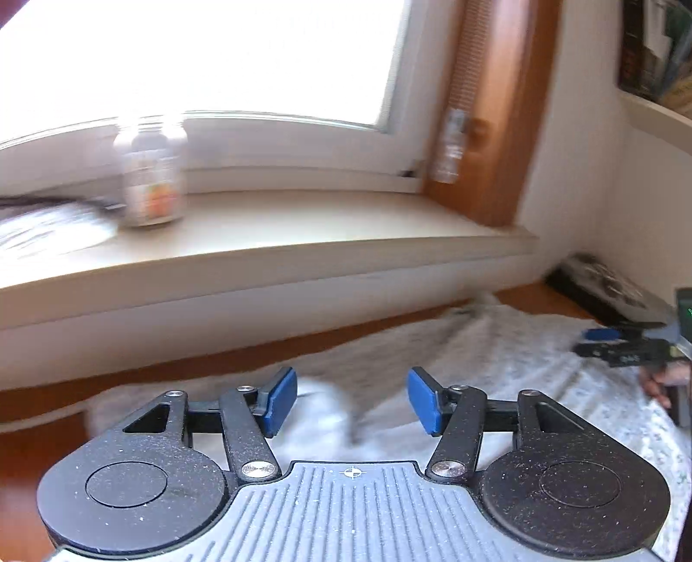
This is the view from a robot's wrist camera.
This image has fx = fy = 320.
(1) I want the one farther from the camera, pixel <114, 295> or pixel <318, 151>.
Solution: pixel <318, 151>
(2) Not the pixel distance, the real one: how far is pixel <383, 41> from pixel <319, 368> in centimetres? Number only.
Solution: 36
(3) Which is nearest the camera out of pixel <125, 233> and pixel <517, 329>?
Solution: pixel <125, 233>
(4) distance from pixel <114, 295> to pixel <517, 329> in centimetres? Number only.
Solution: 39
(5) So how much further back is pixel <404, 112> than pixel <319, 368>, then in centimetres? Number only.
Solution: 9
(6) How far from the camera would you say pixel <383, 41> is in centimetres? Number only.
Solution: 29
